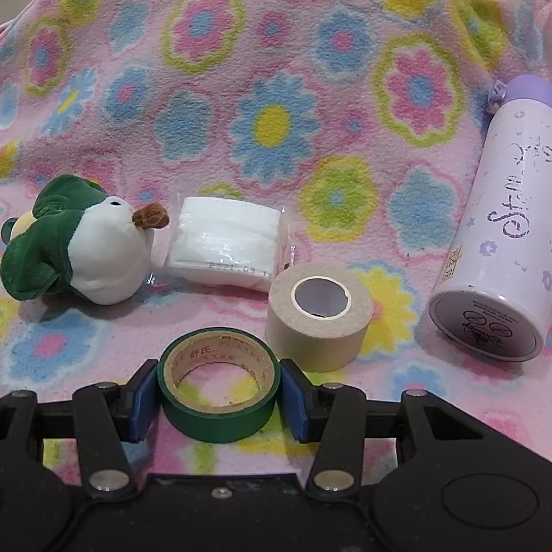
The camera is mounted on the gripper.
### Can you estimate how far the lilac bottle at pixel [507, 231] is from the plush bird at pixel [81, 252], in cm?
19.7cm

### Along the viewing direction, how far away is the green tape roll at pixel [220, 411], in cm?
It's roughly 12.2cm from the lens.

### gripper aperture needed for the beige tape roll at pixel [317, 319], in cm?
I'd say 4.5cm.

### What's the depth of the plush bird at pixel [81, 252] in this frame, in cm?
17.2cm from the camera.

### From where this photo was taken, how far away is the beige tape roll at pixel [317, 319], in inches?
The beige tape roll at pixel [317, 319] sits about 6.2in away.

